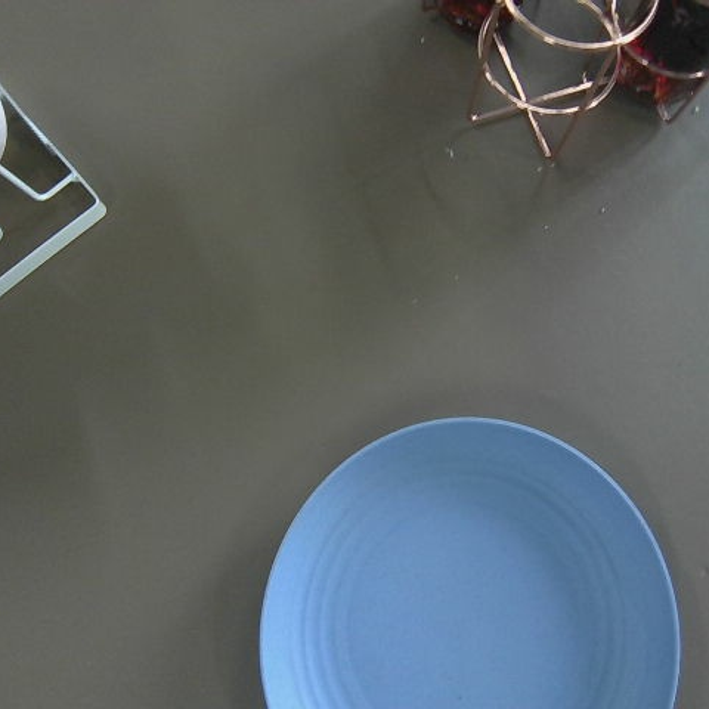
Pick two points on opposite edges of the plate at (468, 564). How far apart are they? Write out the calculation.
True span ≈ 21.4 cm
Opposite edges: (273, 563), (663, 563)
Apparent span = 663 - 273 = 390 px
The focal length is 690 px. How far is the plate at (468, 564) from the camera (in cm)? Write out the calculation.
Distance = focal length · true span / apparent span = 690 · 21.4 / 390 = 37.9 cm
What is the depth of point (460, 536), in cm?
40.1
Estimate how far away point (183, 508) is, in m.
0.397
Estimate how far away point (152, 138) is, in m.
0.450
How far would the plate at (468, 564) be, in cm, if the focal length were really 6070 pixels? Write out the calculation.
Distance = focal length · true span / apparent span = 6070 · 21.4 / 390 = 333.1 cm
